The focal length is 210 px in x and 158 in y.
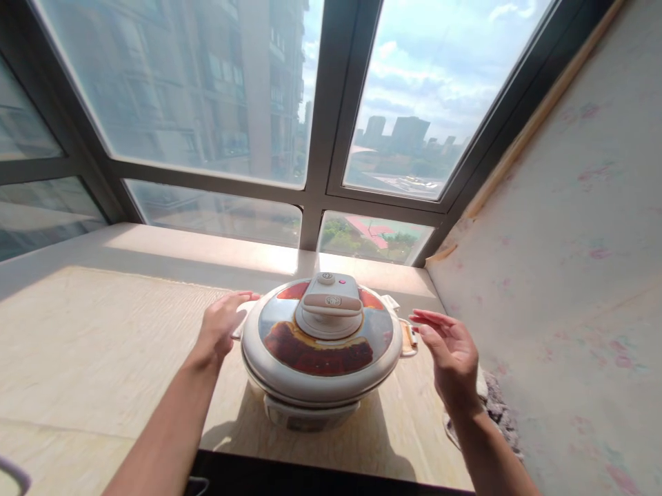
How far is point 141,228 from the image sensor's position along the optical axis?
0.966m

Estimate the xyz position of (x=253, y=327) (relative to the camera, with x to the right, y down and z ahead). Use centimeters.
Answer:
(-11.4, 15.7, 32.6)

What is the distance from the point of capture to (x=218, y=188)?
150.9cm

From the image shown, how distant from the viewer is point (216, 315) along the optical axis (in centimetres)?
34.0

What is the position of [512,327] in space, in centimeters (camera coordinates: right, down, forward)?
(39.0, 22.8, 43.6)

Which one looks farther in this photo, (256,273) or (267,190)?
(267,190)

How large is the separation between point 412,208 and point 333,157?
13.96 inches

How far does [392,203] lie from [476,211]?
0.265 m

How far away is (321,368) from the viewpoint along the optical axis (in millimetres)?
275

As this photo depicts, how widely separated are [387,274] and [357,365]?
1.983ft

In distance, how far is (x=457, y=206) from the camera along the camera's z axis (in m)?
0.731

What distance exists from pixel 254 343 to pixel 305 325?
7.5 centimetres

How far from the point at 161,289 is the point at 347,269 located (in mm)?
600

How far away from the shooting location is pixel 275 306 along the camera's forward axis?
36.4cm

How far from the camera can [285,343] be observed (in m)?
0.300

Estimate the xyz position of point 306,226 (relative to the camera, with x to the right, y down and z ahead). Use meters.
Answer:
(-0.095, -0.116, 0.877)

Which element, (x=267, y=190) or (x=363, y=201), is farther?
(x=267, y=190)

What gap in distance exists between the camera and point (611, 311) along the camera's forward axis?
0.933 feet

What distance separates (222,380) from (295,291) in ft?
0.983

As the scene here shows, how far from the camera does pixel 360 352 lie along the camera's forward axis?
296mm
